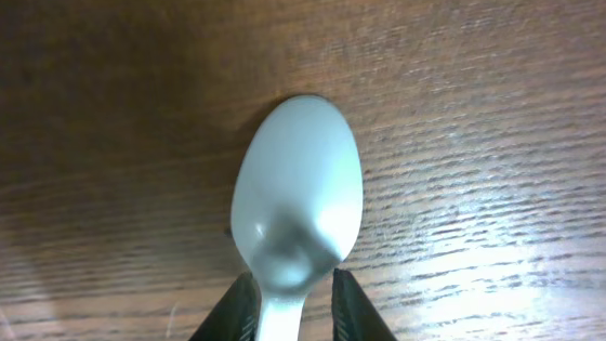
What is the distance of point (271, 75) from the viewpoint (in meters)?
0.089

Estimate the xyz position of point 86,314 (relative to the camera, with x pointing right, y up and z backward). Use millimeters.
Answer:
(-69, -46, -108)

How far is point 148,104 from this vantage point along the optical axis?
90 mm

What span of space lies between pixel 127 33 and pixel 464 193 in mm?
99

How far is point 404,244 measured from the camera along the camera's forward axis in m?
0.105

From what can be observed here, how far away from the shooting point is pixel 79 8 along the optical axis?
3.24 inches

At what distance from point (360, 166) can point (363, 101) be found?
0.69 inches

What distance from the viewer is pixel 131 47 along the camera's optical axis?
8.5 cm

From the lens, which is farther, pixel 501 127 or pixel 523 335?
pixel 523 335

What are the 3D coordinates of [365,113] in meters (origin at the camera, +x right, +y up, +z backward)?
(0.016, 0.015, -0.093)

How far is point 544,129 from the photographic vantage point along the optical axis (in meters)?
0.096

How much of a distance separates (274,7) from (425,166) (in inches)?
2.27

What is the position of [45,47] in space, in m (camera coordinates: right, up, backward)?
(-0.065, 0.031, -0.085)

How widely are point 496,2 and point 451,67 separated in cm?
1.8

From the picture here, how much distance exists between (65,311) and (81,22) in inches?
3.45

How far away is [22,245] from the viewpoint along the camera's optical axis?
0.329ft

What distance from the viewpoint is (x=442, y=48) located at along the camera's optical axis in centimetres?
8.9

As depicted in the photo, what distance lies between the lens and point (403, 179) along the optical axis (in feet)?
0.323

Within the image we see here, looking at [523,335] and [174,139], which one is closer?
[174,139]

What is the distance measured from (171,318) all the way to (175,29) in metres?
0.086
